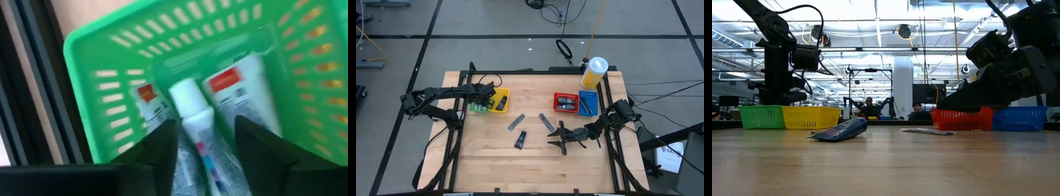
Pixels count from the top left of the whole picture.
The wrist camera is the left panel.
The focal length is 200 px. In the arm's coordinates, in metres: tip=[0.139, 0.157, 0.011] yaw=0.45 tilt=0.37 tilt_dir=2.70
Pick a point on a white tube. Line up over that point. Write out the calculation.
White tube: pixel (197, 120)
Where the gripper would land: (206, 120)
Offset right in the picture ≈ -0.006 m
Offset up in the picture ≈ -0.001 m
Picture right, in the arm's axes = (cos(yaw), sin(yaw)) = (cos(0.45), sin(0.45)) = (0.900, 0.435)
Picture up, in the arm's axes = (-sin(yaw), cos(yaw)) = (-0.435, 0.900)
Move = offset right × picture right + offset up × picture up = -0.006 × (0.900, 0.435) + (-0.001) × (-0.435, 0.900) = (-0.005, -0.004) m
Goal = tip + move = (0.139, 0.157) + (-0.005, -0.004) = (0.134, 0.153) m
Distance to move = √((-0.005)² + (-0.004)²) = 0.006 m
Lined up before moving (within 0.02 m)? 0.006 < 0.02, so yes
